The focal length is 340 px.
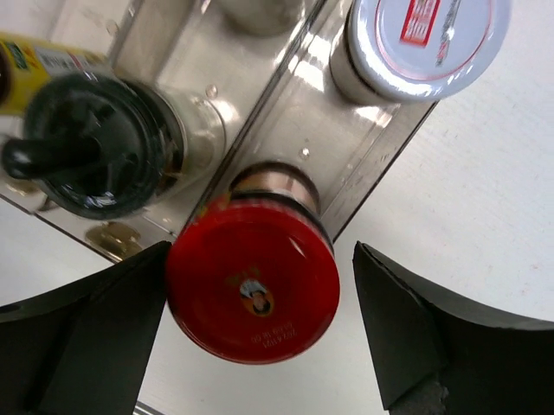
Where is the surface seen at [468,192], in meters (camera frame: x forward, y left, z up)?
(0.246, -0.140, 0.015)

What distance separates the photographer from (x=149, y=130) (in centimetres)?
13.7

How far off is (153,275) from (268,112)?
0.151 m

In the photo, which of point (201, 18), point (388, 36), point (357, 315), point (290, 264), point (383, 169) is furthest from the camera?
point (357, 315)

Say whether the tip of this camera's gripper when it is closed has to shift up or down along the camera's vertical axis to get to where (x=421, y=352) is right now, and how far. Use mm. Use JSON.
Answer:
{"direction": "down", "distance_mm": 17}

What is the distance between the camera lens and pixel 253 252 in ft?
0.358

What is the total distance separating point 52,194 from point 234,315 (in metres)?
0.097

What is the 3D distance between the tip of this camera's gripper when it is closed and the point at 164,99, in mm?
81

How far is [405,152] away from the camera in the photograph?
0.241m

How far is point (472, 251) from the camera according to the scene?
0.257m

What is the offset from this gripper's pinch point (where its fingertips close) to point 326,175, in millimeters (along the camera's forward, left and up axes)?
(99, -43, 43)

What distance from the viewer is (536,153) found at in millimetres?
235

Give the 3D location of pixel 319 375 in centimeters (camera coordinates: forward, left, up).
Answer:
(29.7, -3.7, -14.4)

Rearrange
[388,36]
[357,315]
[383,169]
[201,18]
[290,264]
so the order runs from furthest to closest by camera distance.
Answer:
[357,315] > [201,18] > [383,169] > [388,36] > [290,264]

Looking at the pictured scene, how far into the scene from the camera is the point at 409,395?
3.50 inches

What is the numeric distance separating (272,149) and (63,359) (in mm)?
193

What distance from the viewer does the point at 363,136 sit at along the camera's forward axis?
239 mm

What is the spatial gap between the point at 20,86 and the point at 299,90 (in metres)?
0.158

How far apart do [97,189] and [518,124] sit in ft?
0.861

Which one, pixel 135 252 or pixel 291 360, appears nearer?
pixel 135 252

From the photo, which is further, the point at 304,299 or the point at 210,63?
the point at 210,63

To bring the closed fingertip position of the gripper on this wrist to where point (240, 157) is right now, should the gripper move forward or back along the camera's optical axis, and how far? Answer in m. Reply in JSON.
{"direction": "forward", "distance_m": 0.099}

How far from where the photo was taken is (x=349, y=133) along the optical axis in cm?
23.9

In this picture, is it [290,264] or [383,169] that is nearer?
[290,264]

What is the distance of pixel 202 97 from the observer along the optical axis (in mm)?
238

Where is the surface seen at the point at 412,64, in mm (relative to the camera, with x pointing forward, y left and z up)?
(136, -55, 60)
